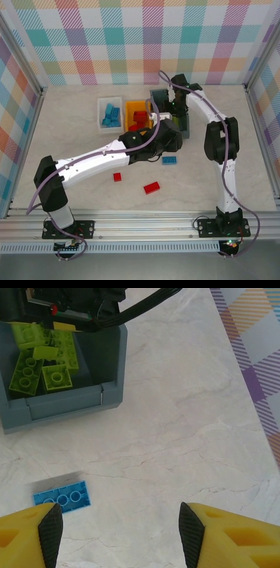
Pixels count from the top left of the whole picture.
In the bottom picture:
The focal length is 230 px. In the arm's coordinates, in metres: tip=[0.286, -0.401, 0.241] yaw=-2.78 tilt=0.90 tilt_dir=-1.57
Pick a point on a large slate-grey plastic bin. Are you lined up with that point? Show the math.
Large slate-grey plastic bin: at (64, 404)
Going straight down, the gripper lands at: (46, 517)
Error right in the picture ~ 0.000 m
Error up in the picture ~ 0.125 m
Picture right, in the arm's axes = (cos(yaw), sin(yaw)) = (cos(-2.78), sin(-2.78)) = (-0.935, -0.354)
Picture up, in the arm's axes = (-sin(yaw), cos(yaw)) = (0.354, -0.935)
Move = error right * picture right + error up * picture up = 0.000 * (-0.935, -0.354) + 0.125 * (0.354, -0.935) = (0.044, -0.117) m
New position = tip + move = (0.286, -0.401) + (0.044, -0.117) = (0.330, -0.518) m
Length of the move = sqrt(0.044**2 + (-0.117)**2) = 0.125 m
Lined up (within 0.02 m)? 0.125 >= 0.02, so no
